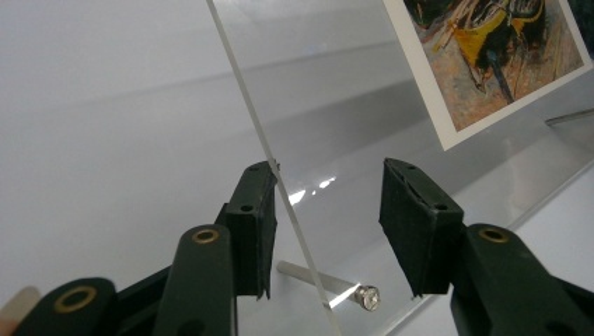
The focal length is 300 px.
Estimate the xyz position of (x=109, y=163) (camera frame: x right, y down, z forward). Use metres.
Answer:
(-0.107, -0.002, 0.173)

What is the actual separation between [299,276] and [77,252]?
0.11 metres

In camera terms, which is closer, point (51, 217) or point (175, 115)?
point (51, 217)

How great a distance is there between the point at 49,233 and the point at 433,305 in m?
0.20

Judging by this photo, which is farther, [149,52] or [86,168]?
[149,52]

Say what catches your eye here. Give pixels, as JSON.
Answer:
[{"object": "metal pin", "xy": [329, 286]}]

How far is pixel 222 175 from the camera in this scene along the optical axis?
184 mm

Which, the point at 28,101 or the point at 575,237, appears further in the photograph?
the point at 575,237

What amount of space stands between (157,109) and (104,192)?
0.219 ft

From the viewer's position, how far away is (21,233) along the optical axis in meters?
0.14

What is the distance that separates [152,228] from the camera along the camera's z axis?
0.16 m

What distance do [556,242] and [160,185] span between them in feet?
0.88

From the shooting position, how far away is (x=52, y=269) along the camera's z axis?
13.7cm

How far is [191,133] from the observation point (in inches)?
7.78

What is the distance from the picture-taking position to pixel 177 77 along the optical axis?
0.23 meters

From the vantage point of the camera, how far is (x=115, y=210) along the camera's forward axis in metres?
0.16

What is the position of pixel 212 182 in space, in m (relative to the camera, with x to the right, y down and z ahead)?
(-0.049, 0.009, 0.180)

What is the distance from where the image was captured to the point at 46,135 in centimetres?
17.5
